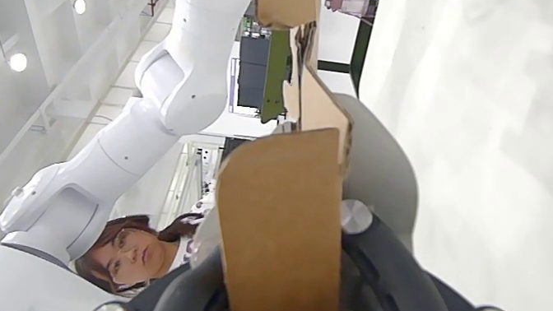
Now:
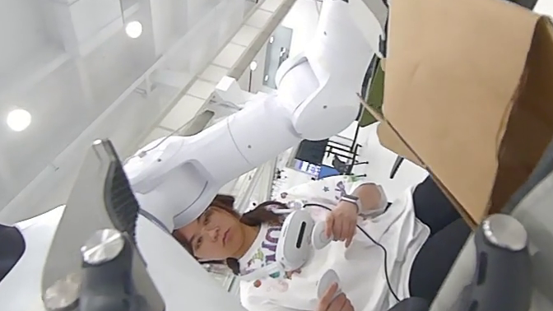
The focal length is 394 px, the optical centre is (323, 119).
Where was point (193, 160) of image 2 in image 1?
[72, 185]
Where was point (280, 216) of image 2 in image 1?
[196, 226]
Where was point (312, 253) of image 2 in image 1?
hidden
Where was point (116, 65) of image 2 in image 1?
[4, 105]
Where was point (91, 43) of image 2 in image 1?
out of view
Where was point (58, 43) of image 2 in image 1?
out of view
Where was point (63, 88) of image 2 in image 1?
out of view
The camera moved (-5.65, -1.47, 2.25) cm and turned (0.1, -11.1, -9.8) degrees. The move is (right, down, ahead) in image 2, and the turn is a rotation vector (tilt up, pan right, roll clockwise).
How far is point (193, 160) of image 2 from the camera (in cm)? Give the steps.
Match in image 1: (72, 185)
Lens distortion: too large to triangulate
Depth by eye: about 58.5 cm
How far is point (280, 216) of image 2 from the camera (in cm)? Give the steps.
Match in image 1: (196, 226)
Lens distortion: small
Corrected for the turn = (196, 226) rotated by (-0.1, 11.1, 9.8) degrees = (260, 206)
Shift in x = 260 - 280 = -20 px
Pixels from centre = 260 - 323 = -63 px
Depth = (focal length * move right - pixels from centre * move ahead) / shift = (394 * (-5.65) - (-63) * 2.25) / (-20) = (-2226.1 - (-141.75)) / (-20) = -2084.35 / (-20) = 104.2 cm
